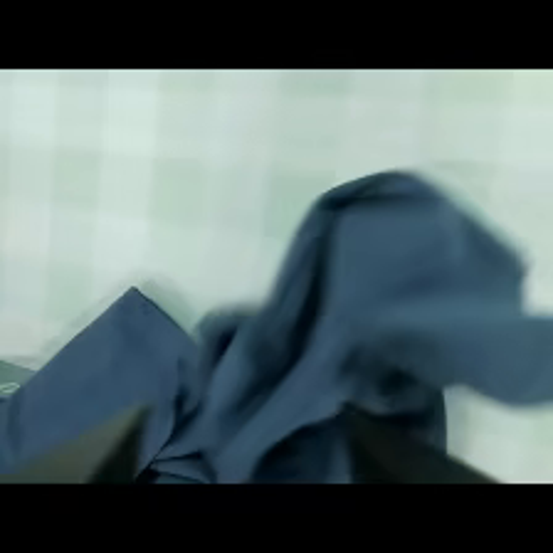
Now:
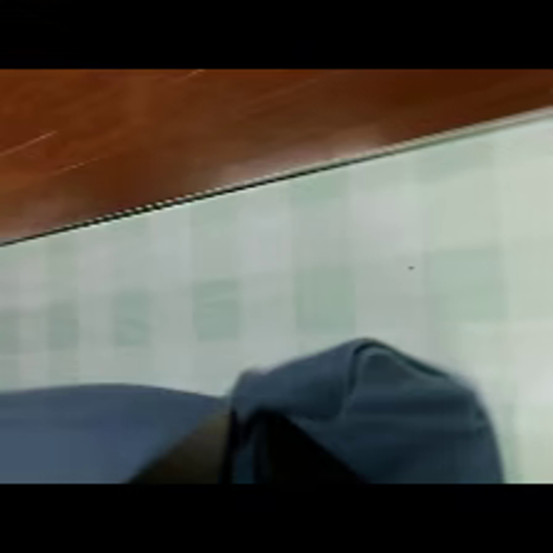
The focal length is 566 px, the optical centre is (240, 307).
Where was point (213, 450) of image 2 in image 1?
on the gripper
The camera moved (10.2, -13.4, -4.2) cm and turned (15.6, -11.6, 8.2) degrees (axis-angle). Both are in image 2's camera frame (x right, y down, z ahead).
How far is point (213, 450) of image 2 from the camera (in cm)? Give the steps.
In image 1: it moves with the camera, so can't triangulate
Estimated depth ~ 15.0 cm
